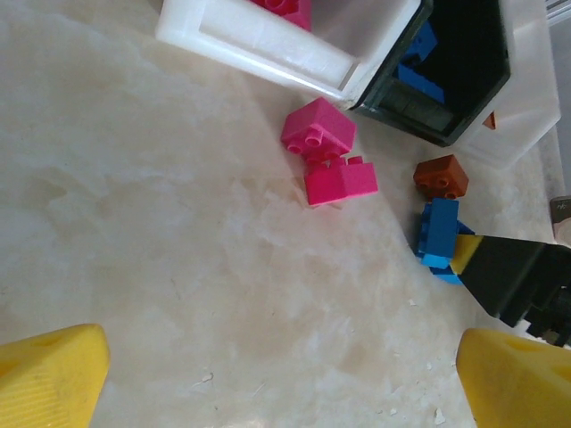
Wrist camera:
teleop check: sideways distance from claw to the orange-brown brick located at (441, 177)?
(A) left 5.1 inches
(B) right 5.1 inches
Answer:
B
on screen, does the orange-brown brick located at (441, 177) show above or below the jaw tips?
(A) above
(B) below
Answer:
A
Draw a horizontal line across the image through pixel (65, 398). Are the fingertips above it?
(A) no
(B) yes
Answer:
B
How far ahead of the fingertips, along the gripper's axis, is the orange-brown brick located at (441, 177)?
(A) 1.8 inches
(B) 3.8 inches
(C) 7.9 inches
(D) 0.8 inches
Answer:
C
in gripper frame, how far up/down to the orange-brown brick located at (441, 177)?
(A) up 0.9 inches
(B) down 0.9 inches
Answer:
B
